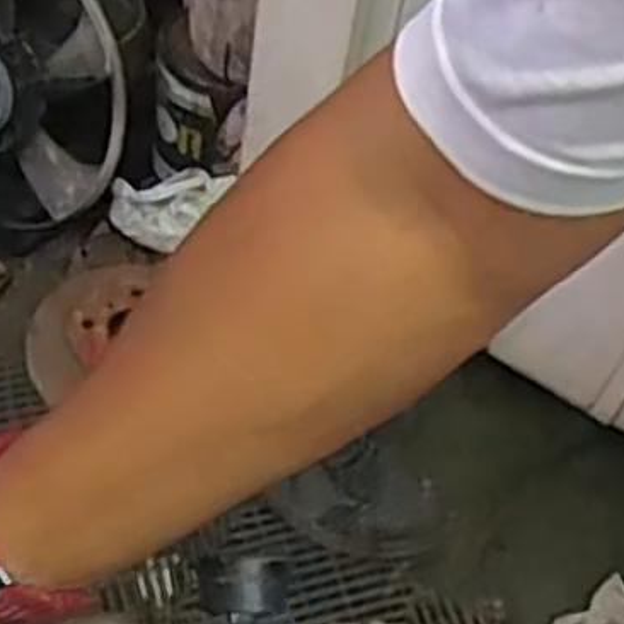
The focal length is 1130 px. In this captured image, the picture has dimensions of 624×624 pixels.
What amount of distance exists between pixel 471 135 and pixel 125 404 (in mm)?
155

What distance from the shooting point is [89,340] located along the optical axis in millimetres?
1233

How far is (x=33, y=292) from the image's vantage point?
131.2 centimetres

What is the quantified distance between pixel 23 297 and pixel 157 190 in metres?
0.20

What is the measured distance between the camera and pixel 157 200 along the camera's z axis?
4.322 ft

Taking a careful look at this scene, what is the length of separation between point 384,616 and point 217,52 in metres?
0.61

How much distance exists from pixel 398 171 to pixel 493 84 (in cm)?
5.3

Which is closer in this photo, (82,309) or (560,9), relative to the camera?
(560,9)

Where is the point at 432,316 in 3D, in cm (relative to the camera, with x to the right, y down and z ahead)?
(3.7, 0.1, 35.9)

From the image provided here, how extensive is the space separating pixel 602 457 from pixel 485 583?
0.611 feet

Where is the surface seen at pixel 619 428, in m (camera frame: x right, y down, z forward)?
(0.327, 0.123, 1.240)

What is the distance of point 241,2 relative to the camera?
1.10 meters

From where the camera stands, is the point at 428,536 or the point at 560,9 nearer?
the point at 560,9

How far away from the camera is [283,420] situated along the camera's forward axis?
1.263 feet

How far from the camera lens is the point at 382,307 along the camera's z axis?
1.168ft

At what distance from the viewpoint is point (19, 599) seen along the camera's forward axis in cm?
44.0

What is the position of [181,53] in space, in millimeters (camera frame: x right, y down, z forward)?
(-148, -293, 1261)

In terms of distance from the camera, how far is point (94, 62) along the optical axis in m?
1.20

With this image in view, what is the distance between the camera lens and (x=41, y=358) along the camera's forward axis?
1219 millimetres

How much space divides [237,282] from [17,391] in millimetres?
943
